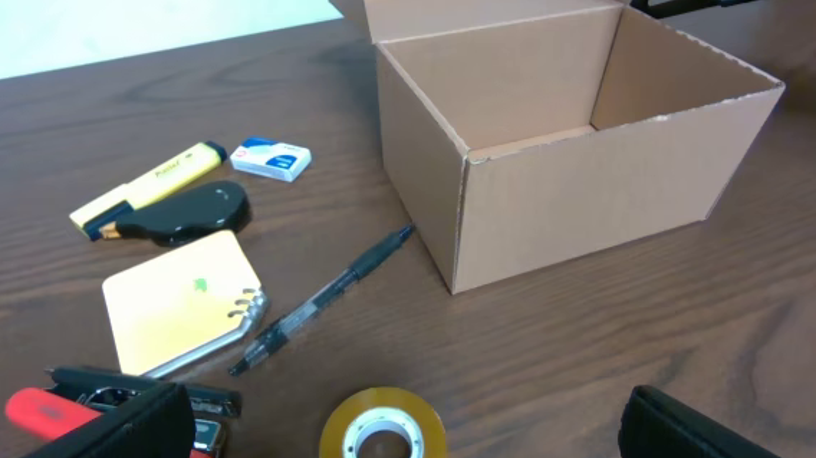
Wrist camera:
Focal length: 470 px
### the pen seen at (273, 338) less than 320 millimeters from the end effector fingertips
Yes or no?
Yes

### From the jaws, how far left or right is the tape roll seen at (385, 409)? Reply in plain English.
8 millimeters left, approximately.

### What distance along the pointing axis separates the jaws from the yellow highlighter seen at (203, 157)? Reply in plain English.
It's 282 millimeters.

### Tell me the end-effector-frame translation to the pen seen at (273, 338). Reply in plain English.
Move 70 millimeters left, 85 millimeters down and 134 millimeters forward.

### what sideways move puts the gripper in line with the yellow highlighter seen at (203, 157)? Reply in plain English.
Just about 155 millimeters left.

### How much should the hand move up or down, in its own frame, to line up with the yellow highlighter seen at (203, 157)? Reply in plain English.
Shift 25 millimeters down.

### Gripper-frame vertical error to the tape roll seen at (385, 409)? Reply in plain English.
Target offset 90 millimeters down.

